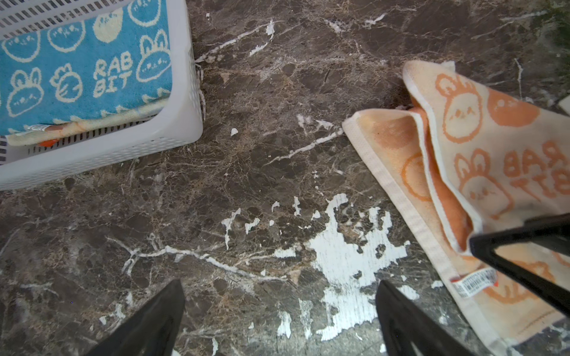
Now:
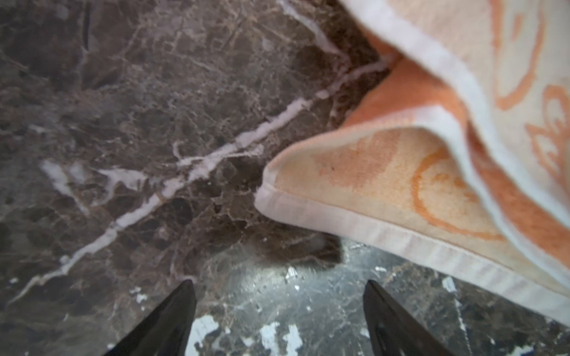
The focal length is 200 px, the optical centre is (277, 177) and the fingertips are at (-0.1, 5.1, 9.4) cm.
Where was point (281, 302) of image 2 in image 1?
[382, 196]
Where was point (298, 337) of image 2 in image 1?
[389, 220]
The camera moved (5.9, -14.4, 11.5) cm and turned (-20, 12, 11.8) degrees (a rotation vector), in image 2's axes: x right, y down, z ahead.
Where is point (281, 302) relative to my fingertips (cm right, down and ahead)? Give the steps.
Same point in image 1: (382, 196)
Lens distortion: small
Corrected for the turn = (382, 196) rotated by (20, -12, -11.8) degrees = (331, 109)
Disparity in y = 109 - 302 = -193 px
Pixels from centre = 109 - 177 = -68 px
Depth = (focal length * move down - pixels from centre * move ahead) / disparity = (200 * (-14.4) - (-68) * 11.5) / (-193) = (-2880 - (-782)) / (-193) = -2098 / (-193) = 10.9 cm
Right of the camera ~ 0.2 cm
Down from the camera ~ 6.4 cm
Offset = (right, down, depth) - fingertips = (0.2, 6.4, 10.9) - (-0.1, 5.1, 9.4) = (0.3, 1.3, 1.5) cm
If I closed now, would that point be between the fingertips? no
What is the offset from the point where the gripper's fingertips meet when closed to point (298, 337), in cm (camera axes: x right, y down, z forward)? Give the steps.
Same point in image 1: (389, 220)
Lens distortion: small
Corrected for the turn = (389, 220) rotated by (20, -12, -11.8) degrees = (338, 131)
Disparity in y = 131 - 337 = -206 px
Pixels from centre = 131 - 177 = -46 px
Depth = (focal length * move down - pixels from centre * move ahead) / disparity = (200 * (-14.4) - (-46) * 11.5) / (-206) = (-2880 - (-529)) / (-206) = -2351 / (-206) = 11.4 cm
Right of the camera ~ 1.2 cm
Down from the camera ~ 8.5 cm
Offset = (right, down, depth) - fingertips = (1.2, 8.5, 11.4) - (-0.1, 5.1, 9.4) = (1.3, 3.4, 2.0) cm
If I closed now, would that point be between the fingertips? no
